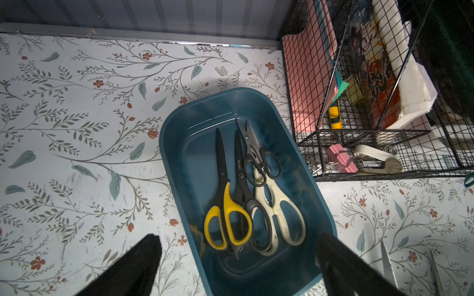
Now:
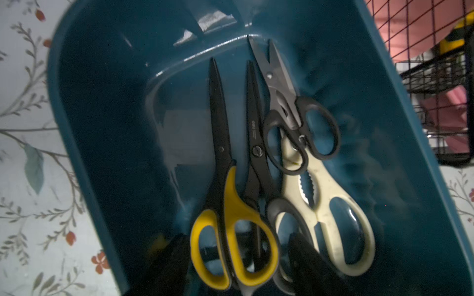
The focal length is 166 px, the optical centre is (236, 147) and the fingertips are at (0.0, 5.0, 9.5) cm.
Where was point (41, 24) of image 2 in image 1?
[129, 109]
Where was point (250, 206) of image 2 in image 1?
[238, 204]
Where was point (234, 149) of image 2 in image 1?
[228, 174]
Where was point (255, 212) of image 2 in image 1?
[240, 206]
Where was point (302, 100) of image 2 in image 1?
[263, 149]
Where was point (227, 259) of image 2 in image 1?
[225, 233]
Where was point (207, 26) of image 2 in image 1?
[217, 114]
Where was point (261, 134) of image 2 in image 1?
[242, 166]
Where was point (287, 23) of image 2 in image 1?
[254, 114]
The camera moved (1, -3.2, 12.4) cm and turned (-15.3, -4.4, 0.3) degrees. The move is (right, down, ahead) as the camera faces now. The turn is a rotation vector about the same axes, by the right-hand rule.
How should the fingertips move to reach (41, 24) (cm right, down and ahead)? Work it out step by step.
Match in image 1: (129, 109)
Lens distortion: small
Without the rotation = (129, 109) rotated by (15.3, 4.4, -0.3) degrees = (136, 62)
Parallax in x = 136 - 41 = 95 px
Pixels from centre = 136 - 236 = -100 px
Depth = (focal length × move right - pixels from centre × move ahead) / parallax = (166 × 1 - (-100) × 12.4) / 95 = (166 - (-1240)) / 95 = 1406 / 95 = 14.8 cm
Right of the camera ≈ -17.4 cm
Down from the camera ≈ -10.3 cm
From the fingertips = (right, down, depth) - fingertips = (-17.4, -10.3, 14.8) - (0.0, 5.0, 9.5) = (-17.4, -15.3, 5.3) cm
Is that point where the fingertips would close? no
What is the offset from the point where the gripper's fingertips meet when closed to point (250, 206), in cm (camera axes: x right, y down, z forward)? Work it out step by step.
Match in image 1: (238, 204)
Lens distortion: small
Without the rotation = (238, 204) rotated by (15.3, 4.4, -0.3) degrees = (251, 158)
Parallax in y = 158 - 206 = -48 px
Pixels from centre = 158 - 147 = 11 px
Depth = (focal length × move down - pixels from centre × move ahead) / parallax = (166 × (-3.2) - 11 × 12.4) / (-48) = (-531.2 - 136.4) / (-48) = -667.6 / (-48) = 13.9 cm
Right of the camera ≈ 1.2 cm
Down from the camera ≈ 4.6 cm
From the fingertips = (right, down, depth) - fingertips = (1.2, 4.6, 13.9) - (0.0, 5.0, 9.5) = (1.2, -0.4, 4.4) cm
Is that point where the fingertips would close? no
